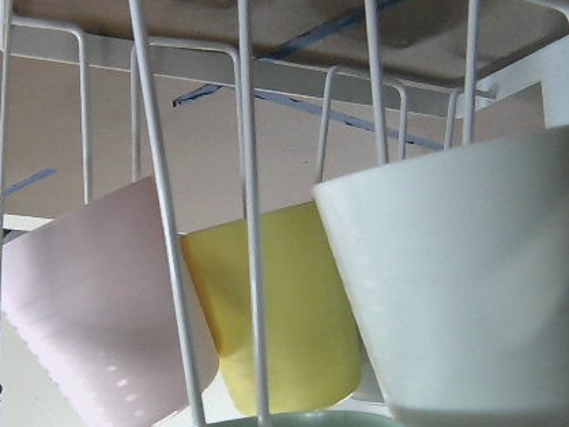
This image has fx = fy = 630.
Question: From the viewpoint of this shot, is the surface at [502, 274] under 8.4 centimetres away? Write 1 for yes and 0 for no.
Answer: 0

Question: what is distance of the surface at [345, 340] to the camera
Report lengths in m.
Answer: 0.256 metres

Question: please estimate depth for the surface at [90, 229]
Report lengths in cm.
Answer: 20.8 centimetres

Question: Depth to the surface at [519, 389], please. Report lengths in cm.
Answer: 15.3 centimetres

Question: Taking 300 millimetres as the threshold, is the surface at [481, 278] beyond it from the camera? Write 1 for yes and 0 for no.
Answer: 0

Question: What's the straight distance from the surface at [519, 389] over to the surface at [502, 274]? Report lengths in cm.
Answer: 2.8 centimetres

